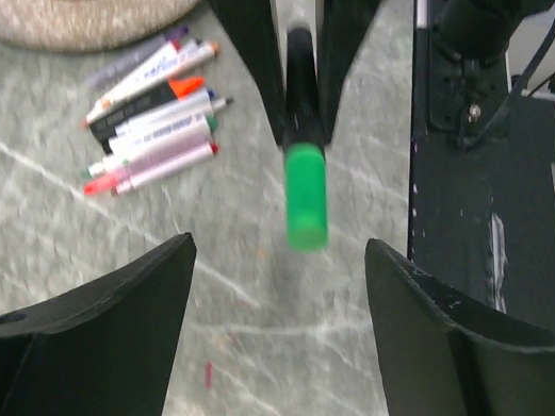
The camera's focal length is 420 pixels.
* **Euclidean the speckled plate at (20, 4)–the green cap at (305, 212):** 0.397 metres
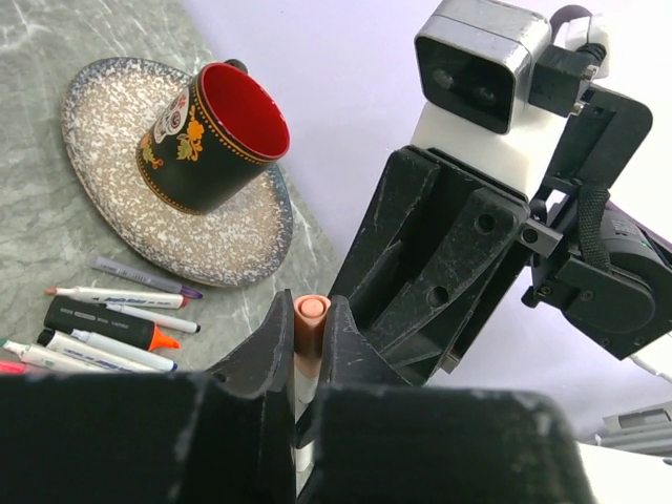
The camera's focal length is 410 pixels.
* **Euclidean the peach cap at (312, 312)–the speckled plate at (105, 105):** 0.385 metres
